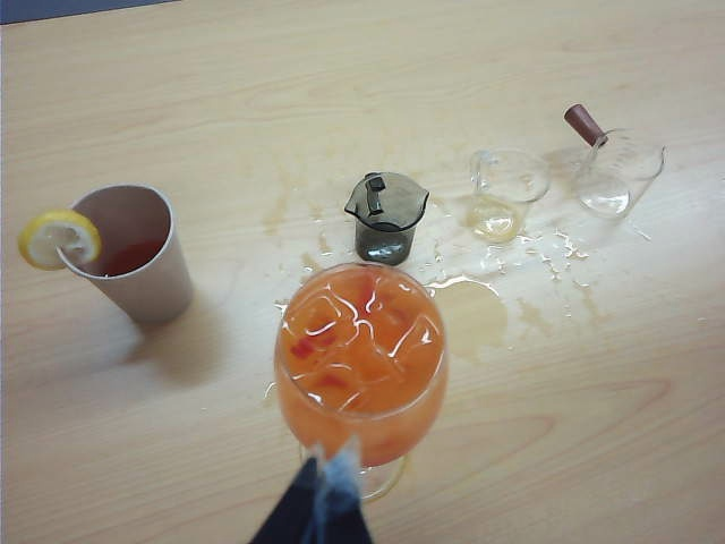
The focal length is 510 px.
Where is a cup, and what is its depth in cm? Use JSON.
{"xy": [139, 271], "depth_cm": 32.7}
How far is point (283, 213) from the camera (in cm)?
46.7
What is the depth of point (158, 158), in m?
0.492
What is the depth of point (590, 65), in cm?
59.2
